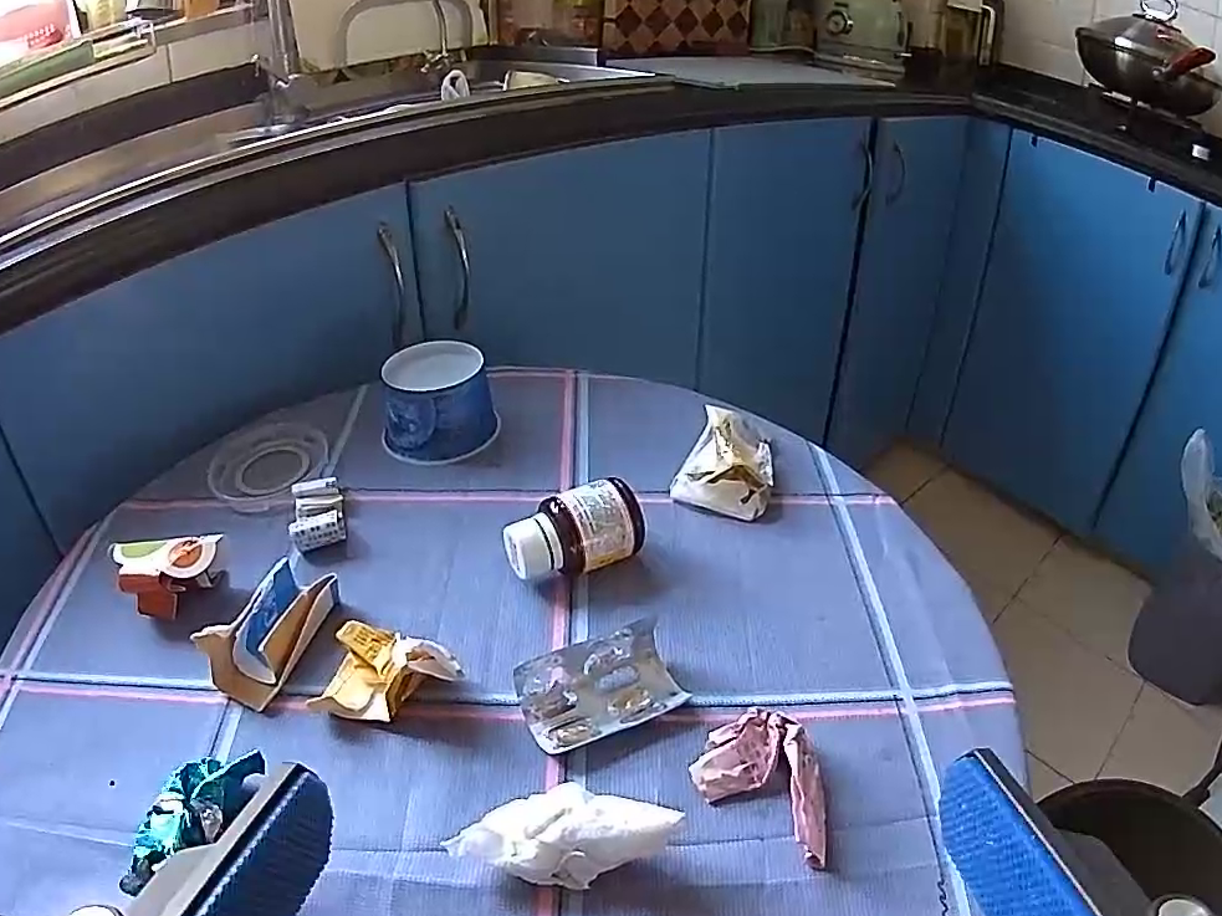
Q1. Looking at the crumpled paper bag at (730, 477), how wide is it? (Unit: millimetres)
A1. 57 millimetres.

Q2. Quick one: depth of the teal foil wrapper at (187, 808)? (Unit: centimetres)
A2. 27.2 centimetres.

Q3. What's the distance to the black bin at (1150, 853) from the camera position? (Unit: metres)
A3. 0.387 metres.

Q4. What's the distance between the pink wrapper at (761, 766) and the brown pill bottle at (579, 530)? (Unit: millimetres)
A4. 152 millimetres.

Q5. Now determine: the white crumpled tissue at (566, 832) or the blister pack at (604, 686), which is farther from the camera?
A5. The blister pack.

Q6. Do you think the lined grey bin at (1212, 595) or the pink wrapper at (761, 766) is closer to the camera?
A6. The pink wrapper.

